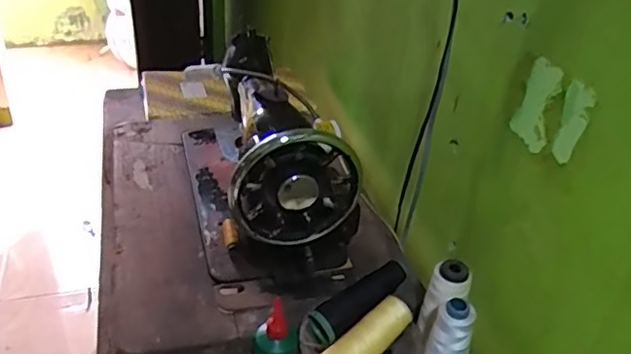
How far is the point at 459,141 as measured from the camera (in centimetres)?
70.6

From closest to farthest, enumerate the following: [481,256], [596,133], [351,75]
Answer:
[596,133], [481,256], [351,75]

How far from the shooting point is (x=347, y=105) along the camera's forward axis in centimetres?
100.4

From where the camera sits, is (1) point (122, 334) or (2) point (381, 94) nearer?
(1) point (122, 334)

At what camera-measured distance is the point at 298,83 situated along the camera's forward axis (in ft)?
3.687

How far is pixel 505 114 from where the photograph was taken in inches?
24.24

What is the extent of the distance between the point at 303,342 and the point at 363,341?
0.199 ft

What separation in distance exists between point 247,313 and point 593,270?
14.07 inches

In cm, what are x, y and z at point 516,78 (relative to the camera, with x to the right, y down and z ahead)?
(20.2, -9.9, 58.7)

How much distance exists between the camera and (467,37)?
0.666 m

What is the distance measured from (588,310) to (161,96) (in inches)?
31.45

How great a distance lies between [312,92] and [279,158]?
0.544 meters

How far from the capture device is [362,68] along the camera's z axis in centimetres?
94.1

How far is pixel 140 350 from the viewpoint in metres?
0.606

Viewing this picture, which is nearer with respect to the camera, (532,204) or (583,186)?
(583,186)

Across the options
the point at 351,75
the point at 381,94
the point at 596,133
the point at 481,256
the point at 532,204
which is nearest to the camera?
the point at 596,133

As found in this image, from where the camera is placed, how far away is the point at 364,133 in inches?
39.00

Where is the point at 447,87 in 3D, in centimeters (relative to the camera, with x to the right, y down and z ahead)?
(15.9, -10.8, 70.2)

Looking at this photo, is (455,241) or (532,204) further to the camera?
(455,241)

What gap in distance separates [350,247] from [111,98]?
563 mm

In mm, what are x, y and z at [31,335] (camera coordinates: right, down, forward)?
(-732, 408, 1507)

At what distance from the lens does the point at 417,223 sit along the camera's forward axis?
793 millimetres

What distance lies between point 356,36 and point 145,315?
1.856 ft
